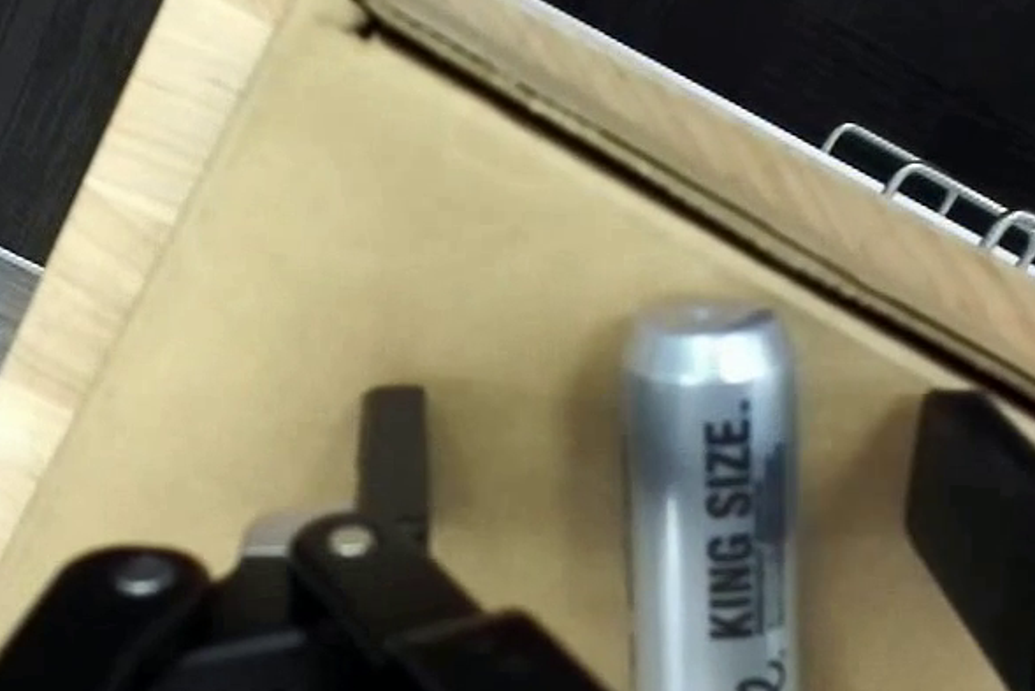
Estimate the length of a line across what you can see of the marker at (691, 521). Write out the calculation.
Physical size ≈ 1.9 cm
Edge pixels: (630, 522), (794, 521)
Apparent size = sqrt((794 - 630)^2 + (522 - 521)^2) = 164 px
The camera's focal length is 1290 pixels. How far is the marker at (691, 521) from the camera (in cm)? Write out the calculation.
Distance = focal length * physical size / apparent size = 1290 * 1.9 / 164 = 14.9 cm
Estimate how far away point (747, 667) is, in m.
0.156
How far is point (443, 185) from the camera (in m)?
0.159
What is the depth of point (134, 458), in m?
0.166
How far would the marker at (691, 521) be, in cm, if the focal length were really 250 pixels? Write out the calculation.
Distance = focal length * physical size / apparent size = 250 * 1.9 / 164 = 2.9 cm
